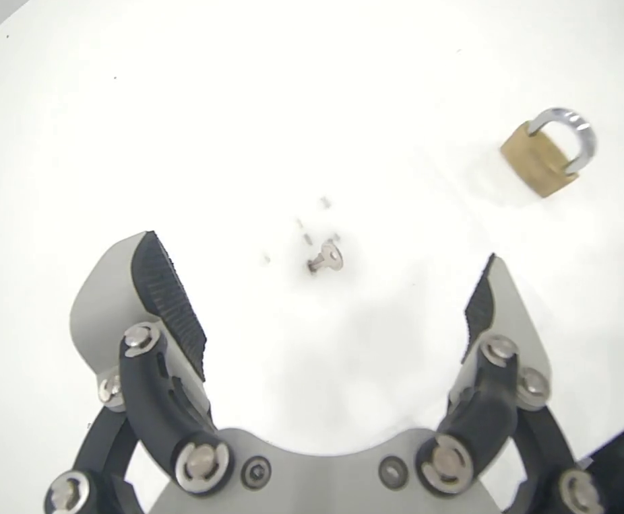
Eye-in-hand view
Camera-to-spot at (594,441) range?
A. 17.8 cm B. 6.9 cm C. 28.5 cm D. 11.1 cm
A
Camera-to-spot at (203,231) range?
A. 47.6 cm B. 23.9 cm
B
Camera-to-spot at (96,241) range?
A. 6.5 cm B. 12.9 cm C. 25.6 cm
C
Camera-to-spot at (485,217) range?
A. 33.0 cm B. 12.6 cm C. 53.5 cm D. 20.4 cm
D
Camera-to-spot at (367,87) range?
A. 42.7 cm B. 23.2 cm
B
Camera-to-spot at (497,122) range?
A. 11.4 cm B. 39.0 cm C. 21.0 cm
C
